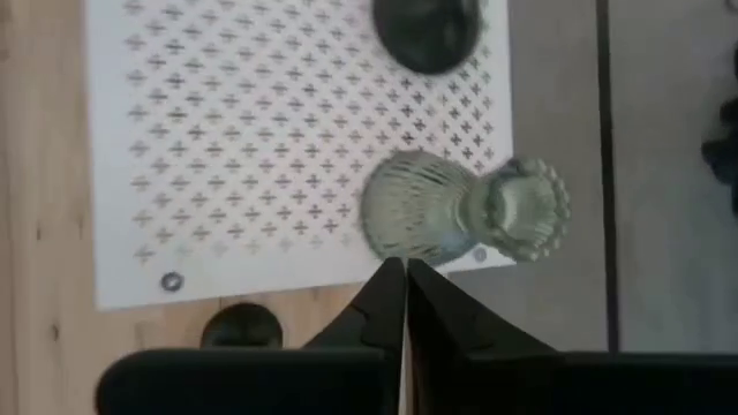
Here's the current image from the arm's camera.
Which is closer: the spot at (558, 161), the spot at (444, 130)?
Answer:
The spot at (444, 130), I think.
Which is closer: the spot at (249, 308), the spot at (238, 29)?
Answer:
The spot at (238, 29), I think.
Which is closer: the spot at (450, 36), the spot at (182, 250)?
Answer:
The spot at (182, 250), I think.
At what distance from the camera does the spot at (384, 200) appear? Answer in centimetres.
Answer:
About 18.3 cm.
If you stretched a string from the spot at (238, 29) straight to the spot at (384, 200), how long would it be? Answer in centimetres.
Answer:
About 10.5 cm, straight-line.
